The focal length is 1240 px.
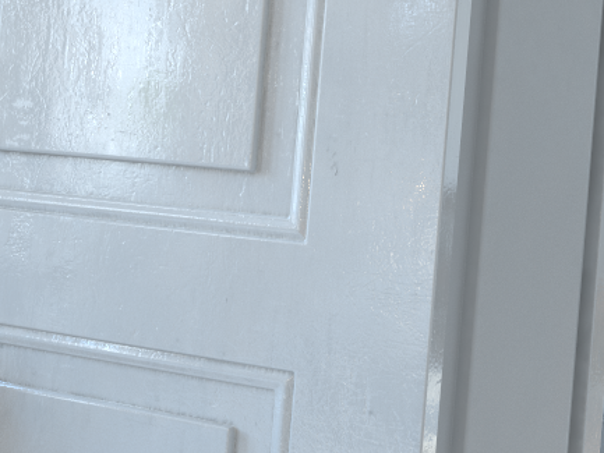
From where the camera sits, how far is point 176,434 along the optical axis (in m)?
1.13

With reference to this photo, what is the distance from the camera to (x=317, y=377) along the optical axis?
3.49 ft

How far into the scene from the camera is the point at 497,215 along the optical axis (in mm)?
1092

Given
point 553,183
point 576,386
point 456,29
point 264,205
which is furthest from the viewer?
point 576,386

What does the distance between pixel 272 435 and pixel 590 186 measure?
1.46 ft

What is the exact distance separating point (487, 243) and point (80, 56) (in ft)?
1.40

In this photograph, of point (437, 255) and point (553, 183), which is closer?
point (437, 255)

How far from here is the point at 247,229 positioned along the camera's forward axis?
3.61 feet

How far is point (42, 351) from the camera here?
1214mm

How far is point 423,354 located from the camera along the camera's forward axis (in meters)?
1.02

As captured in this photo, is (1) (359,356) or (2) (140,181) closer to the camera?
(1) (359,356)

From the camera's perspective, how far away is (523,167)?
1.13 metres

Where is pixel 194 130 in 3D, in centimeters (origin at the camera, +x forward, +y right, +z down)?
(112, -10, -9)

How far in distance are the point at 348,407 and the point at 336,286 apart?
0.33 ft

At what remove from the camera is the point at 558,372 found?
4.01ft

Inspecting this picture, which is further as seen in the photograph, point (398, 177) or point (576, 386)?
point (576, 386)

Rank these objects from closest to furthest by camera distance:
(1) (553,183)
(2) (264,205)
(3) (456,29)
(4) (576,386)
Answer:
(3) (456,29), (2) (264,205), (1) (553,183), (4) (576,386)

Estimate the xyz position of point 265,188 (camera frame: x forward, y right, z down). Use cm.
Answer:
(110, -3, -3)

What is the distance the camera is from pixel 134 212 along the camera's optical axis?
115cm

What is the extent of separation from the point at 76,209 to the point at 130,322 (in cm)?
12

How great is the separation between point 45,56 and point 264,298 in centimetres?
33

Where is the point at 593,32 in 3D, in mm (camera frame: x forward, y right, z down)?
(1220, 293, -194)

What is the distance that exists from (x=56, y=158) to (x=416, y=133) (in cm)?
38
